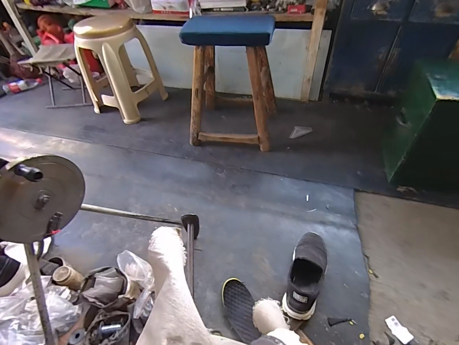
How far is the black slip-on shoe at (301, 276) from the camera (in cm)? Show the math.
Edge pixels: (316, 233), (296, 319)
True size across the line of sight ≈ 25.8 cm
Size in the image = √((316 - 296)² + (319 - 233)²) = 88 px
Focal length ≈ 260 px
Depth = focal length × true size / size in the image = 260 × 25.8 / 88 = 76.2 cm
